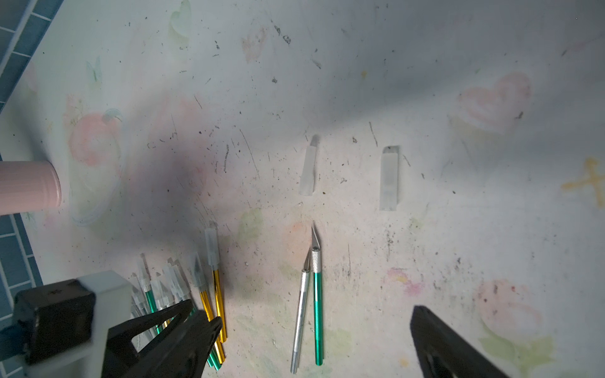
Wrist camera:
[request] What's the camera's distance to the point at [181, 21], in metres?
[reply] I'd say 0.232 metres.
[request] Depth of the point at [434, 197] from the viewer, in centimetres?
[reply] 15.9 centimetres from the camera.
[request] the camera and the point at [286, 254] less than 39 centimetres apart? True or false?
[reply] True
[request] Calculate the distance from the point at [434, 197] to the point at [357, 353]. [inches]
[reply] Straight line: 6.1 inches.
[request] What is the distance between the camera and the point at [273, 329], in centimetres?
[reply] Depth: 24.5 centimetres.
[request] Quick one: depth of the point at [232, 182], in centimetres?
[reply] Somewhere near 23.7 centimetres.
